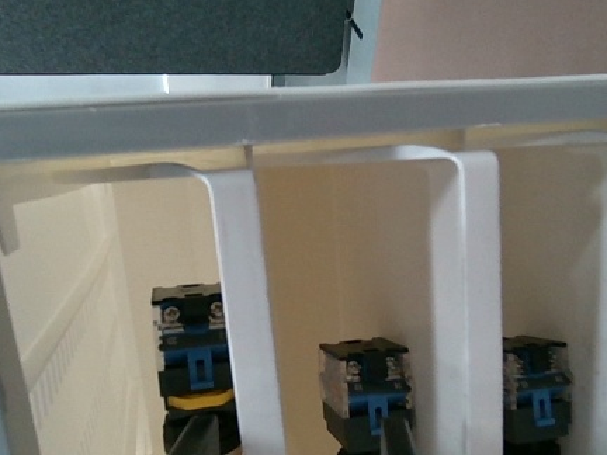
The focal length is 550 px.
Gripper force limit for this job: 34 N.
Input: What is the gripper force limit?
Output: The gripper force limit is 34 N.
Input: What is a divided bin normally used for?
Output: Sorting and storing parts
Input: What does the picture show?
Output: A white bin with dividers holds three black and blue electrical parts with screw terminals, one in each visible compartment.
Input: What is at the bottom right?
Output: A black and blue electrical switch part
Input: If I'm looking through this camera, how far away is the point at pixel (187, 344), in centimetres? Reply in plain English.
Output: In camera coordinates, the point at pixel (187, 344) has a depth of 18.6 centimeters.
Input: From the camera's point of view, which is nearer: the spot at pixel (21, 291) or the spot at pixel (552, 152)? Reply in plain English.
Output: From the camera's viewpoint, the closer of the spot at pixel (21, 291) and the spot at pixel (552, 152) is the spot at pixel (21, 291).
